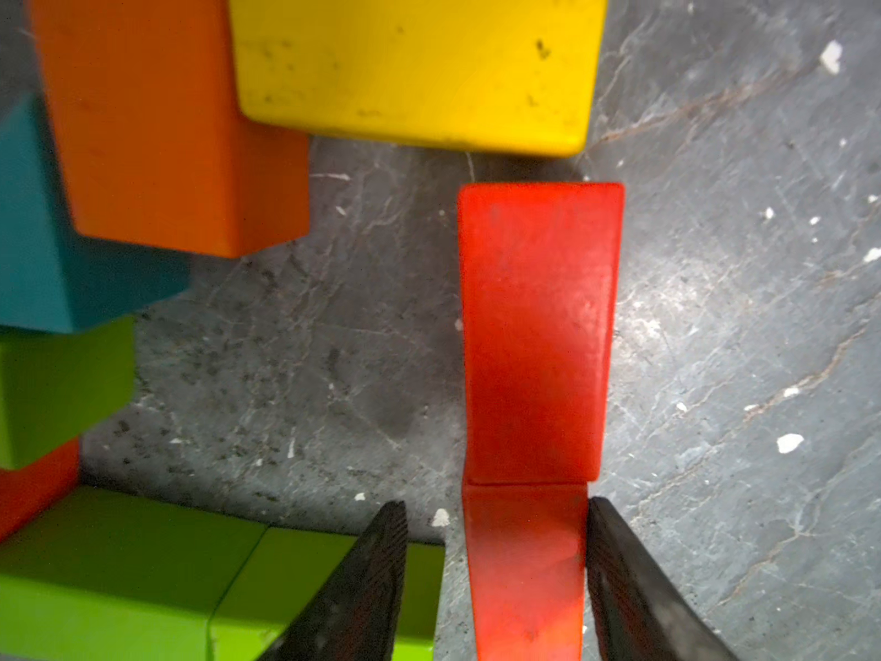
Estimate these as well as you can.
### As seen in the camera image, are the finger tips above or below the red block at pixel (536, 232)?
In the camera image, the finger tips are below the red block at pixel (536, 232).

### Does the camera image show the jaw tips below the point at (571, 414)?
Yes.

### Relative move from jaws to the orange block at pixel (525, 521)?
The move is 0.3 in to the right, 0.4 in up and 0.3 in back.

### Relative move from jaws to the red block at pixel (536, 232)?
The move is 0.3 in to the right, 2.8 in up and 0.1 in forward.

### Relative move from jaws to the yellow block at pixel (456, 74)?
The move is 0.2 in to the left, 3.7 in up and 0.3 in forward.

